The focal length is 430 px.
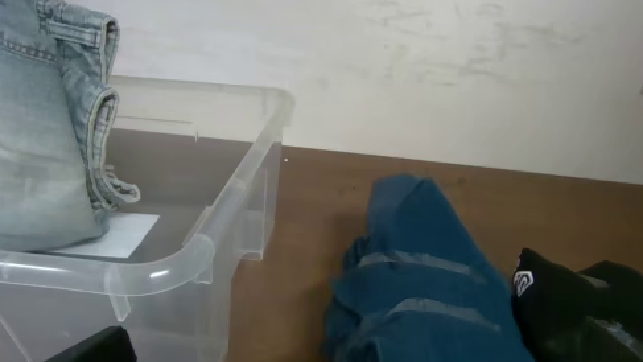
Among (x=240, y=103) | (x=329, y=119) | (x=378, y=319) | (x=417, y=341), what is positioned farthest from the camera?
(x=329, y=119)

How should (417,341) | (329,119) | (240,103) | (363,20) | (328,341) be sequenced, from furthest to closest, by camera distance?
(329,119) → (363,20) → (240,103) → (328,341) → (417,341)

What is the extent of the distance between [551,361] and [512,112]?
15.53 inches

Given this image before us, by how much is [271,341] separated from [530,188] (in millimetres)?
421

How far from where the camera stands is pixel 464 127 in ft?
1.956

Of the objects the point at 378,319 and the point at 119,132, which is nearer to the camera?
the point at 378,319

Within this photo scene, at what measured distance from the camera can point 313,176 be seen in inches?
22.23

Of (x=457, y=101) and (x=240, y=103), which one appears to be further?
(x=457, y=101)

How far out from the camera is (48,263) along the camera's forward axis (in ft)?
0.607

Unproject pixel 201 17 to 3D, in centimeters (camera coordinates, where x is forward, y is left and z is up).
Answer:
(58.4, 16.0, 21.8)

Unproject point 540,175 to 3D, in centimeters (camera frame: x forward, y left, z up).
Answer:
(60.9, -31.9, 0.9)

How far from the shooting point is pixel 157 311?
0.194m

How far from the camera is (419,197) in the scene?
1.154 ft

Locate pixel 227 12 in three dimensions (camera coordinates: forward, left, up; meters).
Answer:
(0.576, 0.123, 0.222)

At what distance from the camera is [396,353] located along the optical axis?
0.653 feet

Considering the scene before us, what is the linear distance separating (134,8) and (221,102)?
0.948ft

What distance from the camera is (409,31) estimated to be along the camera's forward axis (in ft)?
1.810

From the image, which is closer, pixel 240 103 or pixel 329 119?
pixel 240 103

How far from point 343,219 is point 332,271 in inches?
3.61

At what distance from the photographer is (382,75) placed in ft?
1.908

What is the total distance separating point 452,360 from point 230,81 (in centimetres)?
50.9

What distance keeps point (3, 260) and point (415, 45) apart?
500 mm

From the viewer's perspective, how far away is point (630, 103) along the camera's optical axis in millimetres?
548
